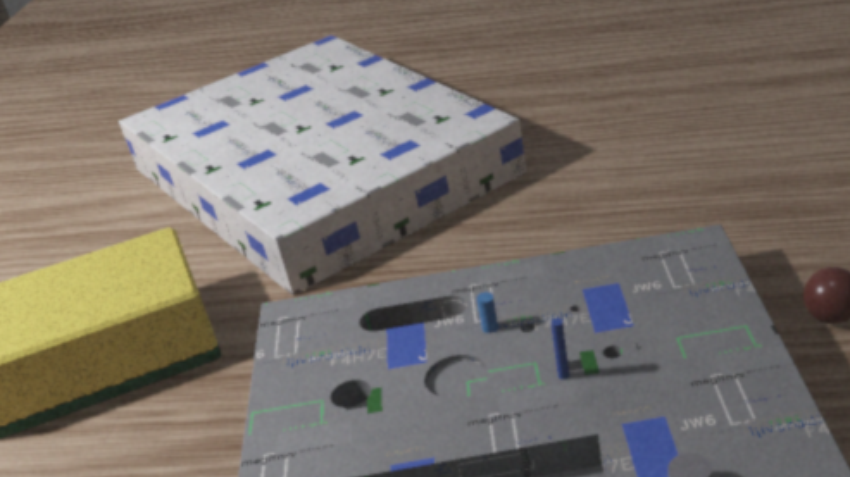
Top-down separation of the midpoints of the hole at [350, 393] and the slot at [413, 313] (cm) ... 5.5
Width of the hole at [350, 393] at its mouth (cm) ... 1.7
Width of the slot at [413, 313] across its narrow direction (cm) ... 1.7
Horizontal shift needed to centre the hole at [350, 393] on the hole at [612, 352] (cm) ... 10.9
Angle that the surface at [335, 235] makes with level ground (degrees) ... 90
